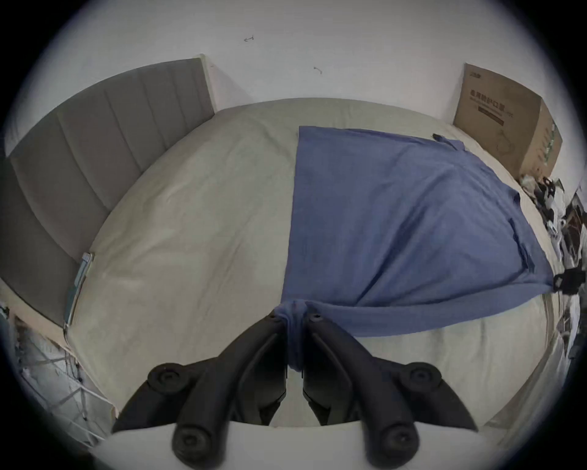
**Question:** From this vantage point, how far off is the surface at <384, 302>?
(1) 0.133 m
(2) 0.071 m
**Answer:** 1

**Question:** From this vantage point, how far off is the surface at <175, 353>?
(1) 0.111 m
(2) 0.057 m
**Answer:** 1

**Question:** From this vantage point, how far off is the surface at <188, 249>?
(1) 0.183 m
(2) 0.090 m
**Answer:** 1

**Question:** From this vantage point, how far off is the surface at <278, 99>?
(1) 1.414 m
(2) 0.747 m
(3) 0.395 m
**Answer:** 2

**Question:** From this vantage point, how far off is the surface at <201, 240>?
(1) 0.836 m
(2) 0.397 m
(3) 0.189 m
(4) 1.759 m
**Answer:** 3

